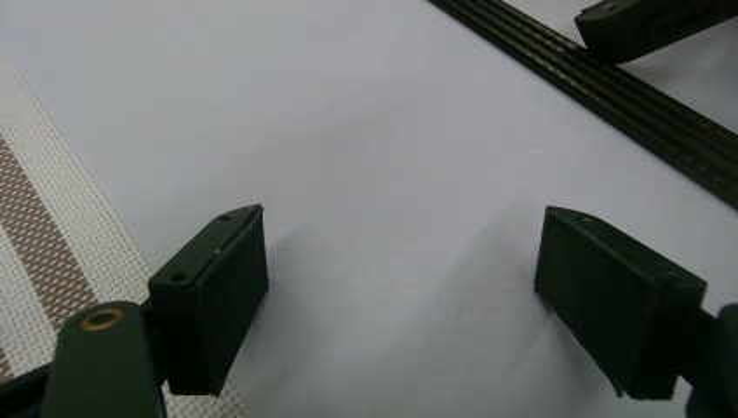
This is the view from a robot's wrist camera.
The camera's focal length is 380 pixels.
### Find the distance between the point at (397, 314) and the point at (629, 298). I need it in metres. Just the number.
0.052

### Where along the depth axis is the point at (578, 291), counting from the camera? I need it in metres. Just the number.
0.077

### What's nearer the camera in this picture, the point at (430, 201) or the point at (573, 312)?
point at (573, 312)

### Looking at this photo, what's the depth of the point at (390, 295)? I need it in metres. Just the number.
0.101

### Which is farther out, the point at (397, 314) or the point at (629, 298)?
point at (397, 314)

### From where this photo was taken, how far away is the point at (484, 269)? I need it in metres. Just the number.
0.105

